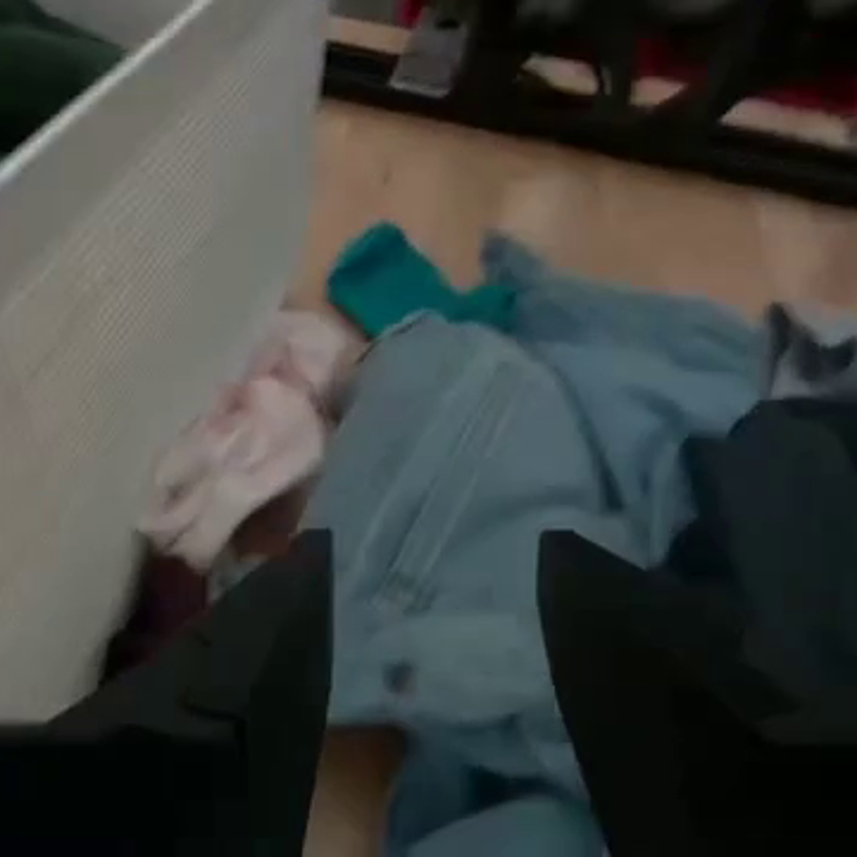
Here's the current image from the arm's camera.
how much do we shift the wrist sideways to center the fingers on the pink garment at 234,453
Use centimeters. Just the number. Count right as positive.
-6.6
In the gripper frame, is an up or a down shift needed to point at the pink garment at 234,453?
down
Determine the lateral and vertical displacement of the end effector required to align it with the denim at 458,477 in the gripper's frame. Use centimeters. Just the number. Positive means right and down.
2.4, 6.4
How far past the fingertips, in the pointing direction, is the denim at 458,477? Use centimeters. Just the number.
18.6
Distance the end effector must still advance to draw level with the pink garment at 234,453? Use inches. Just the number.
7.7
